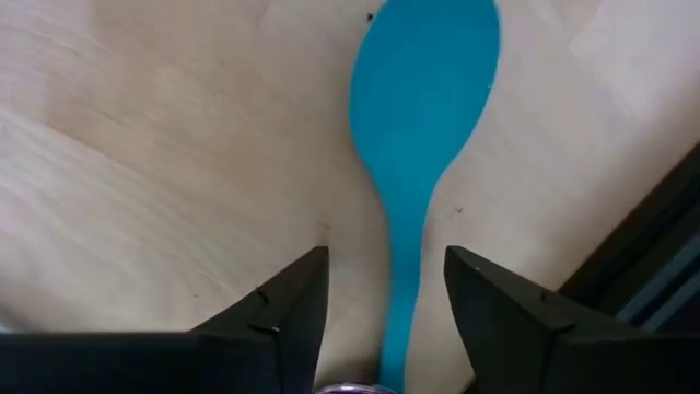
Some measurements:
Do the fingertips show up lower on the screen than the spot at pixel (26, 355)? no
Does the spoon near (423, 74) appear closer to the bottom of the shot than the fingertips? no
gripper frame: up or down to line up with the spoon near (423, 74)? up
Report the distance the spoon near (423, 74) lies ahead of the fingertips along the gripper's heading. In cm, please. 0.8
